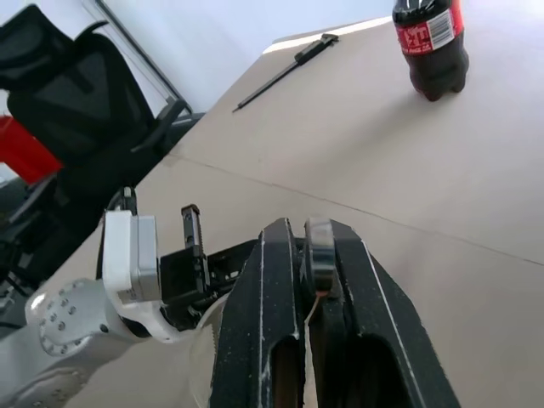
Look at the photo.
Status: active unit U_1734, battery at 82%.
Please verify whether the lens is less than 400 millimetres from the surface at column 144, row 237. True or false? True.
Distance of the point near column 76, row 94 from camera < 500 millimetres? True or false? False.
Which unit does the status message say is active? U_1734
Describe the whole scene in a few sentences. A black gripper reaches over a pale tabletop, with part of a white and black robot arm or hand to its left. A bottle of dark drink with a red label stands near the top right, and a thin dark tool or pen lies farther back on the table. Beyond the table on the left there is black office-style seating and something bright red.
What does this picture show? It shows a robot's black gripper above a light-coloured table that has a bottle with a red label and a thin dark tool or pen on it.
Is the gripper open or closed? It looks closed.
